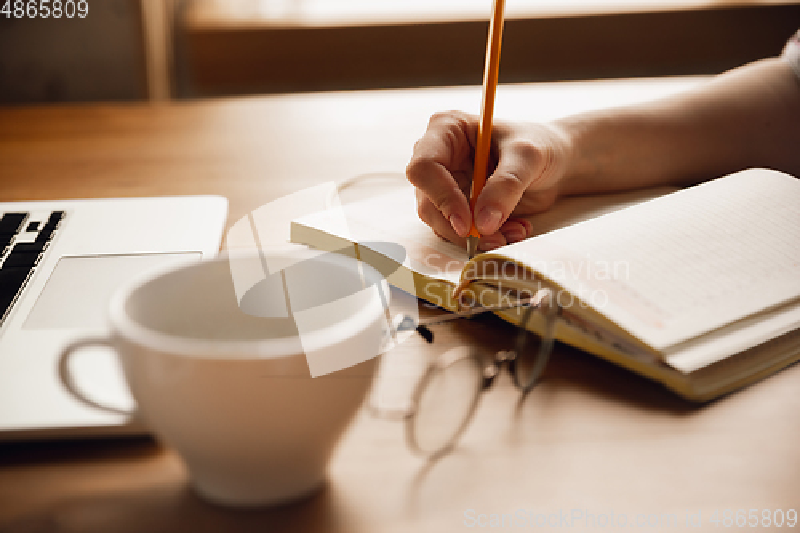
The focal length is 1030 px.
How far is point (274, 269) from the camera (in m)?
0.416
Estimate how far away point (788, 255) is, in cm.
55.0
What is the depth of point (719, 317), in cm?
48.5
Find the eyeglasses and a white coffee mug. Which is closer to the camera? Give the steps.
Eyeglasses: pixel (472, 375), depth ≈ 42.8 cm
White coffee mug: pixel (245, 373), depth ≈ 35.8 cm
Compare the depths: 35.8 < 42.8
Closer to the camera: white coffee mug
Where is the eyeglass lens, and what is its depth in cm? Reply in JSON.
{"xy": [445, 400], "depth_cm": 42.2}
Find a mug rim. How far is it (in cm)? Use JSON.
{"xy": [232, 346], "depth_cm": 36.0}
